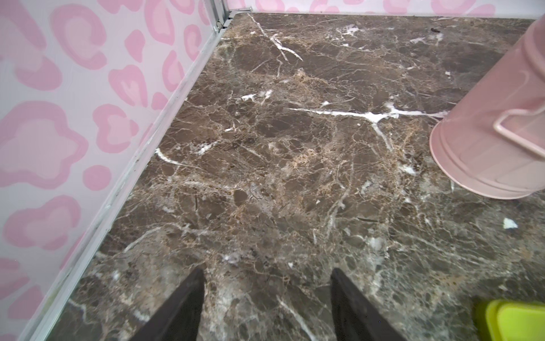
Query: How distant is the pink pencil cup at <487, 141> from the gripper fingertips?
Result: 187 millimeters.
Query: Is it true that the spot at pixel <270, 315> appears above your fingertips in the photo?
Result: No.
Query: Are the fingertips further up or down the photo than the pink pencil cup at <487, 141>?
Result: Down.
